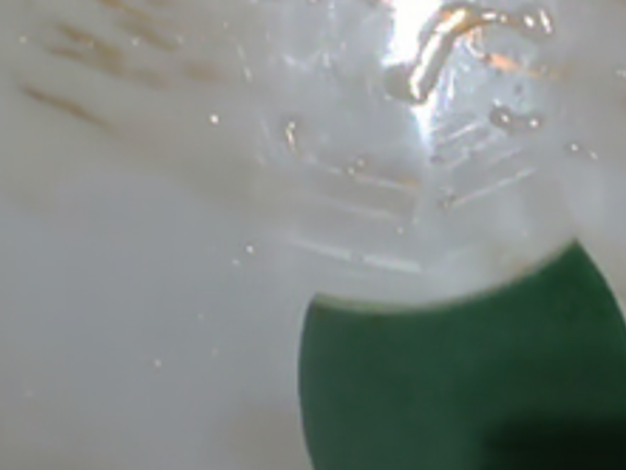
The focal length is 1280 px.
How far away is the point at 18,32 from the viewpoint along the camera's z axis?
40.9 cm

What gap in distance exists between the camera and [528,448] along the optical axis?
392 millimetres

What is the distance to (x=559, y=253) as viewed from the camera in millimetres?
391

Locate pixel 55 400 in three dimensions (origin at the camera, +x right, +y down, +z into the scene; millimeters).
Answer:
(-79, 52, 409)

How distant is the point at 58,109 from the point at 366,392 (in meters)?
0.129

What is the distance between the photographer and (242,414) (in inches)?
15.85

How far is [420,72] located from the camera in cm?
39.6

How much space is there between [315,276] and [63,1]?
113 millimetres

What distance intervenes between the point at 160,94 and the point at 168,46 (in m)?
0.015

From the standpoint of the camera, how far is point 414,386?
1.300ft

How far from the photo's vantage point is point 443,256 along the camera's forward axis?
0.395 meters

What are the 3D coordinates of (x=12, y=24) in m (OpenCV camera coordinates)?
(-0.090, -0.064, 0.409)

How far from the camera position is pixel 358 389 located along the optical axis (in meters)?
0.398

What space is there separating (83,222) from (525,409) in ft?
0.487

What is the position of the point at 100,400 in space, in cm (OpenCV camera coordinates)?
(-6.6, 5.2, 40.7)

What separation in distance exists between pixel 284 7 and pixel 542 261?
11.1 centimetres

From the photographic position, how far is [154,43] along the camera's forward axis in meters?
0.405

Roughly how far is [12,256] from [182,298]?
54mm
